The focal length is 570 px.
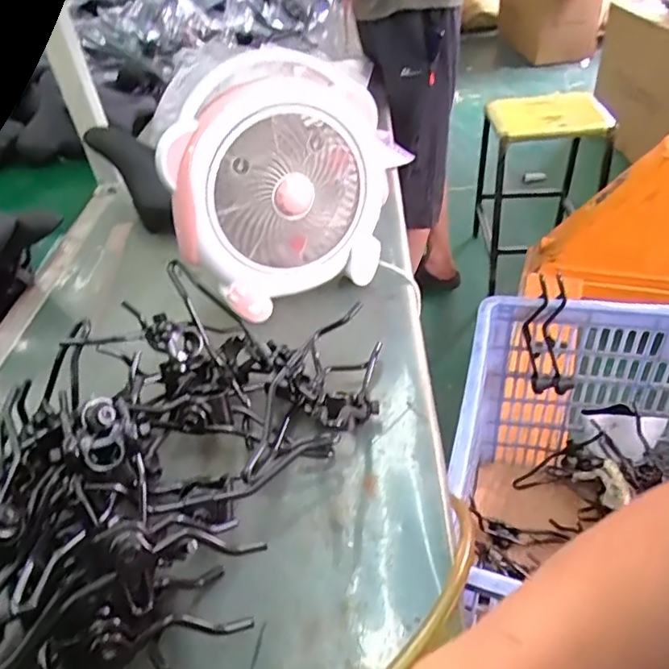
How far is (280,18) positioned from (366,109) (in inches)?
45.40

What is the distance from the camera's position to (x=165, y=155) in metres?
0.575

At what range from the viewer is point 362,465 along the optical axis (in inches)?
20.54

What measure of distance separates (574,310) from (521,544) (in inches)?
16.08

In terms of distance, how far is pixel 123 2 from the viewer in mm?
1439

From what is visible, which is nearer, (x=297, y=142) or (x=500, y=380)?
(x=297, y=142)

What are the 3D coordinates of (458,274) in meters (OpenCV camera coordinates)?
(0.417, -0.202, 1.916)

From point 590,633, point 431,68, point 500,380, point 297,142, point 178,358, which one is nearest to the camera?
point 590,633

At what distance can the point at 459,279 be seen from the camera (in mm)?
1899

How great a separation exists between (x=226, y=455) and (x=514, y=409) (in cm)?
64.8

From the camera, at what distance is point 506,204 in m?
1.949

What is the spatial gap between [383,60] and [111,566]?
3.879 ft

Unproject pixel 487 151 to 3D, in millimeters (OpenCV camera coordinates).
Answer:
(469, -563, 1745)

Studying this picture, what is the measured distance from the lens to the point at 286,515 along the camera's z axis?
0.489 meters

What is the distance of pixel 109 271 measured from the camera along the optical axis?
0.840m

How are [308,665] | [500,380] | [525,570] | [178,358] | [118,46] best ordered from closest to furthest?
[308,665] < [178,358] < [525,570] < [500,380] < [118,46]

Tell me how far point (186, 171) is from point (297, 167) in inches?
4.68

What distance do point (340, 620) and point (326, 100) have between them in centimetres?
49.0

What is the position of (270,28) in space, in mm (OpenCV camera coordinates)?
(-176, -840, 1560)

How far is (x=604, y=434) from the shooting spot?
0.976 metres

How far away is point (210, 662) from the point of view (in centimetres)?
40.2

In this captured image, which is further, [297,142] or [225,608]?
[297,142]
